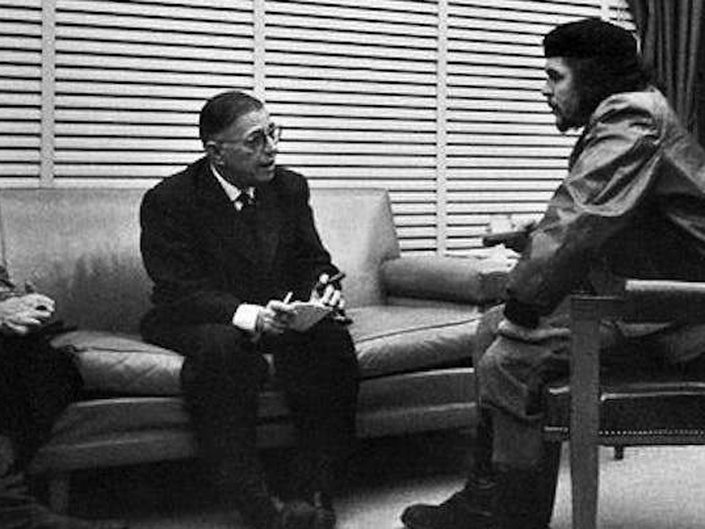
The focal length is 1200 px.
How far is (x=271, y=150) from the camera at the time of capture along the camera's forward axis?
157 inches

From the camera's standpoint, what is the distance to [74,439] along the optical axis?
3490mm

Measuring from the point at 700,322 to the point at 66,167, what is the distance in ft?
8.51

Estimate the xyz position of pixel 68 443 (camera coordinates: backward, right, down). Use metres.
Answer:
(-3.49, -0.83, 0.52)

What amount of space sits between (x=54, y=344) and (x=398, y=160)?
7.47ft

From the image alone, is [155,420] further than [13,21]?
No

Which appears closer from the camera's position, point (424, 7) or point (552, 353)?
point (552, 353)

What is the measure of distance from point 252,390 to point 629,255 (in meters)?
1.16

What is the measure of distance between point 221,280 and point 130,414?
0.61 metres

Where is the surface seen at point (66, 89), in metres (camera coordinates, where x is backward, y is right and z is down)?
(-4.61, -1.11, -0.67)

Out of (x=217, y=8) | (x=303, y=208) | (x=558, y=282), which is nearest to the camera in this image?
(x=558, y=282)

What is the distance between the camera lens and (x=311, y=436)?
3.67 meters

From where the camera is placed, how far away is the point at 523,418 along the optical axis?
316cm

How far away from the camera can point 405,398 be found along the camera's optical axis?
4.11m

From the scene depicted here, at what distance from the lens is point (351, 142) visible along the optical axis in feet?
17.6

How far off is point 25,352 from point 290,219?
111 cm

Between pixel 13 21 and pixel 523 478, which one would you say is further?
pixel 13 21

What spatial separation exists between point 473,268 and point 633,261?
57.1 inches

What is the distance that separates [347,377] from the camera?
375 centimetres

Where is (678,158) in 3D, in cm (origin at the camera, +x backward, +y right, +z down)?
(-314, 84, -27)

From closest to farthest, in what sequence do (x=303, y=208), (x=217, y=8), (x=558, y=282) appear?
(x=558, y=282) < (x=303, y=208) < (x=217, y=8)

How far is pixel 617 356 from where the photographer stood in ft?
10.9

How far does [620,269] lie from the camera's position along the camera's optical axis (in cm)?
325
